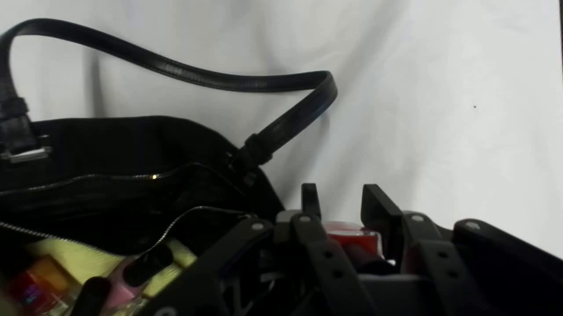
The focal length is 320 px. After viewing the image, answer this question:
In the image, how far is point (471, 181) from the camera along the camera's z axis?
337 millimetres

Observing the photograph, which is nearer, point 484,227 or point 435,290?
point 435,290

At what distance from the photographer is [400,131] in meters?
0.322

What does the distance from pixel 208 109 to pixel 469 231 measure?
0.234 meters

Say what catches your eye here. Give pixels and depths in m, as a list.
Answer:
- thin black strap [198,74]: 0.290 m
- red nail polish bottle [354,243]: 0.132 m

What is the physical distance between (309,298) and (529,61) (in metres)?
0.382

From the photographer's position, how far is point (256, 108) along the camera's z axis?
301 millimetres

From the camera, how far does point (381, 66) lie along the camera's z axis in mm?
315

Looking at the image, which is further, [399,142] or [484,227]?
[399,142]

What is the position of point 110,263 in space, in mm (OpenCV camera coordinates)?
(-138, 84, 258)

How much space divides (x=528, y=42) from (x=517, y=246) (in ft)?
1.071

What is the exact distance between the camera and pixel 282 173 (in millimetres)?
307

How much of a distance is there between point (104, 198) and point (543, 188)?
0.426 meters

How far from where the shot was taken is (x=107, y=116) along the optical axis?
0.921ft

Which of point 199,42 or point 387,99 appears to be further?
point 387,99

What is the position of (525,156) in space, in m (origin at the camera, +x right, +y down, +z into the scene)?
(0.259, -0.003, 0.345)

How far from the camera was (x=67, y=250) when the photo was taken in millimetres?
252

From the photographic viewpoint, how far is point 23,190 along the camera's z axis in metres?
0.195
